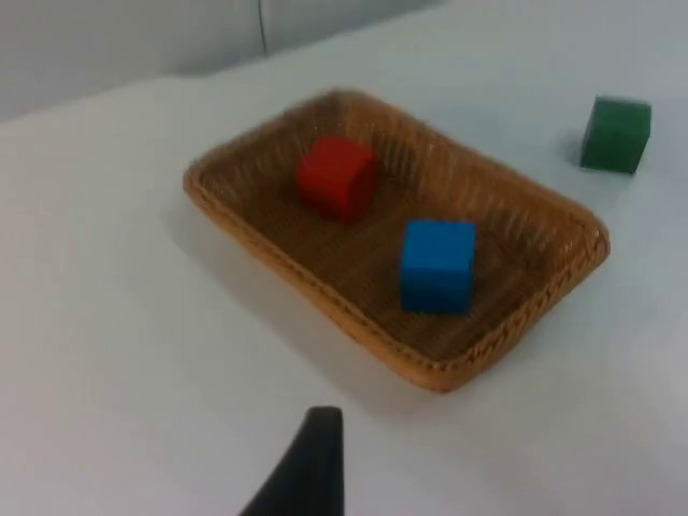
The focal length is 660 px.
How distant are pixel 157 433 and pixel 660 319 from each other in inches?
14.68

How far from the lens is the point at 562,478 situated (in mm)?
417

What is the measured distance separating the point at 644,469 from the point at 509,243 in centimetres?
19.6

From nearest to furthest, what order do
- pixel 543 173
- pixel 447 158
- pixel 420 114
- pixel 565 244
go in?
pixel 565 244
pixel 447 158
pixel 543 173
pixel 420 114

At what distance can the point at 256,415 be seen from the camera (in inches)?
17.81

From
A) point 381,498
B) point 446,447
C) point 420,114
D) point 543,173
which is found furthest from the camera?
point 420,114

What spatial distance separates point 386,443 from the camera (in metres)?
0.436

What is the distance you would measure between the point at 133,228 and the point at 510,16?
0.533m

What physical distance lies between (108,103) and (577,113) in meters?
0.494

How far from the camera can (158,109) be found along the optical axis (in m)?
0.706

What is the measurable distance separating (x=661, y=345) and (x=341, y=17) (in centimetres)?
55.6

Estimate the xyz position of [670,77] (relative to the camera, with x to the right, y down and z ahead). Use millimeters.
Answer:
(347, -208, 718)

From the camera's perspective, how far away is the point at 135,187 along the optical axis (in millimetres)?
619

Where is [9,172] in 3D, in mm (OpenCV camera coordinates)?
(-326, -94, 639)

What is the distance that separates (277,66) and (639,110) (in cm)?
38.8

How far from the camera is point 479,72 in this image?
0.736 meters

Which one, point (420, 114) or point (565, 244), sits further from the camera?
point (420, 114)

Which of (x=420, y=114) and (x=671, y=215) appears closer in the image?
(x=671, y=215)

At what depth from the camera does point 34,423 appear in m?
0.454

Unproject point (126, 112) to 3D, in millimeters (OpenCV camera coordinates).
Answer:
(-235, -167, 703)

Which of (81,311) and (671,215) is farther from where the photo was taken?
(671,215)

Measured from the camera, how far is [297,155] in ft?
1.984

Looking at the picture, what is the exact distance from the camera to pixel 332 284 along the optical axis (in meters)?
0.518
